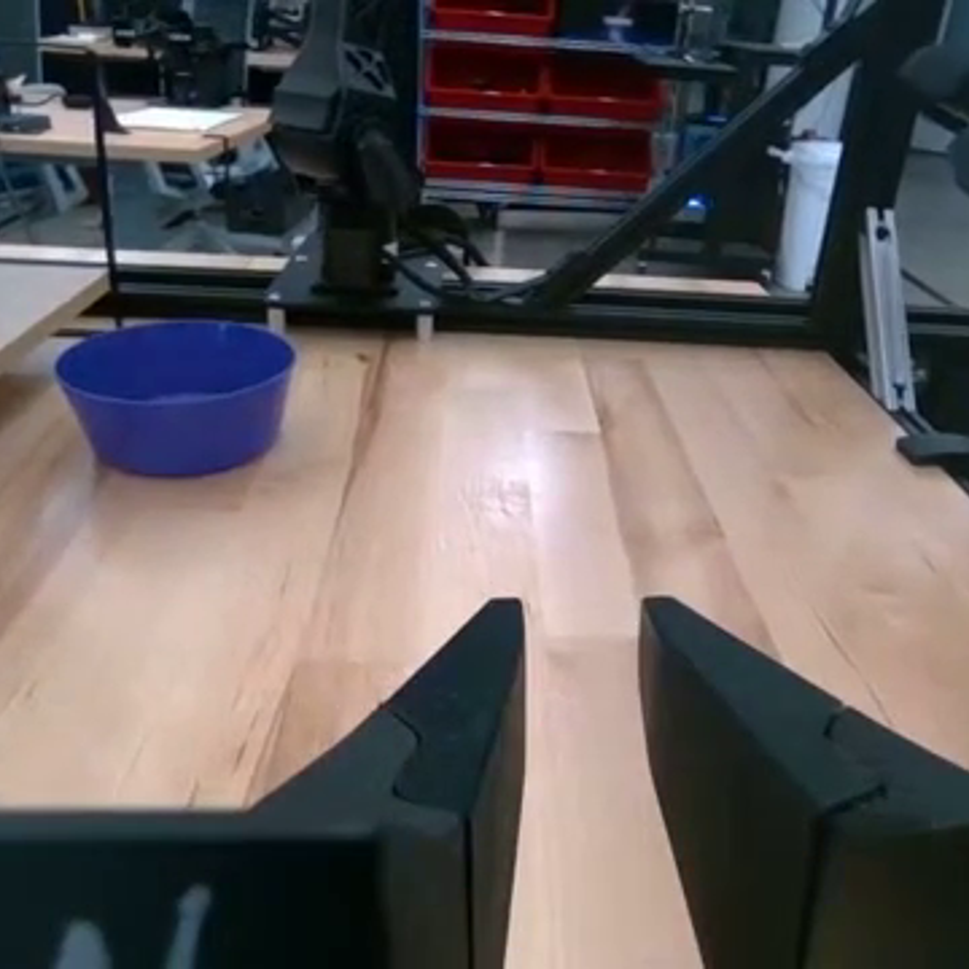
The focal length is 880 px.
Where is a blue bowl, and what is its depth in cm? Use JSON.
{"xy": [181, 429], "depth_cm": 41.9}
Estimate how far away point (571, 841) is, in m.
0.263
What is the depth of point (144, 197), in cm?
277.0
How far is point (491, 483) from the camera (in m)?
0.458
